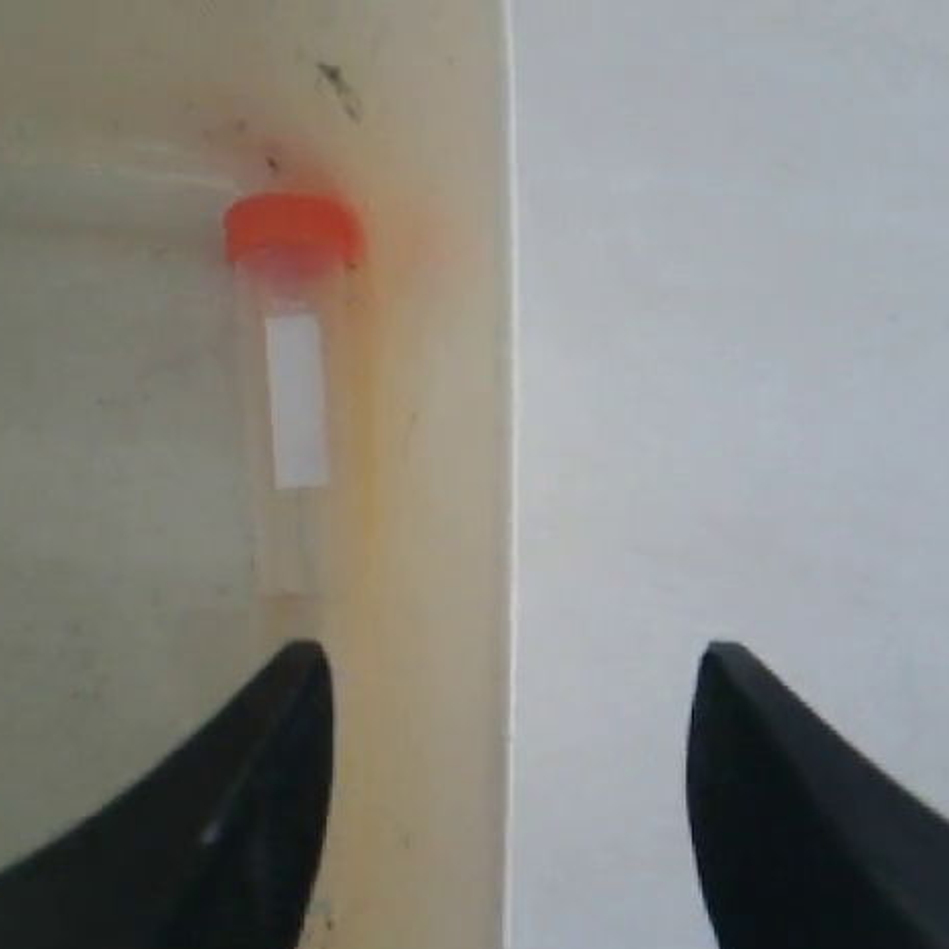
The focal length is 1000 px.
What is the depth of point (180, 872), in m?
0.071
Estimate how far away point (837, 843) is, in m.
0.078
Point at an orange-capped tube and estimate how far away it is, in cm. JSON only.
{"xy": [290, 386], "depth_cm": 28.9}
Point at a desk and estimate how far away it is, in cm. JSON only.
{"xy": [852, 409], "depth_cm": 33.0}
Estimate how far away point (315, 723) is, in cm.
10.6
